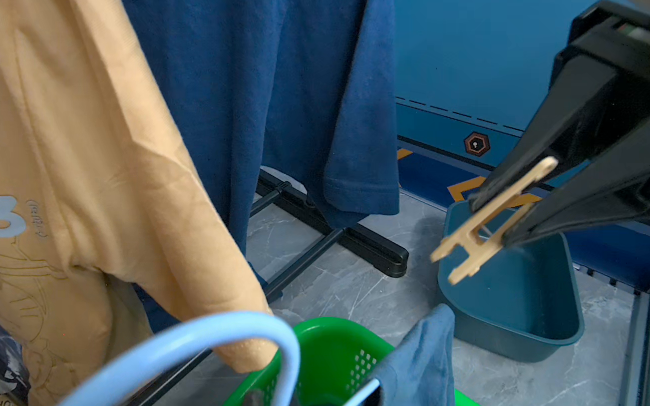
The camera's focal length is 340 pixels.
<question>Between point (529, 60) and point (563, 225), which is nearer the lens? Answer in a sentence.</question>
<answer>When point (563, 225) and point (529, 60) are compared by distance to the camera, the closer is point (563, 225).</answer>
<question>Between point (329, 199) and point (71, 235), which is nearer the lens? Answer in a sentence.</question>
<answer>When point (71, 235) and point (329, 199) are compared by distance to the camera, the closer is point (71, 235).</answer>
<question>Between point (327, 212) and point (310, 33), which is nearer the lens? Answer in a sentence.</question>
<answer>When point (310, 33) and point (327, 212) are compared by distance to the camera, the closer is point (310, 33).</answer>
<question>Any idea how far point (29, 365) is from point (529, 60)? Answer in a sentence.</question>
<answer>The vector from point (29, 365) to point (529, 60) has a length of 76.1 cm.</answer>
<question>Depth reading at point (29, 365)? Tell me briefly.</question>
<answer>The camera is separated from point (29, 365) by 24.9 cm.</answer>
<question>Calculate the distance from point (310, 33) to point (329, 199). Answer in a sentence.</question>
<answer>The actual distance between point (310, 33) and point (329, 199) is close to 11.7 cm.</answer>
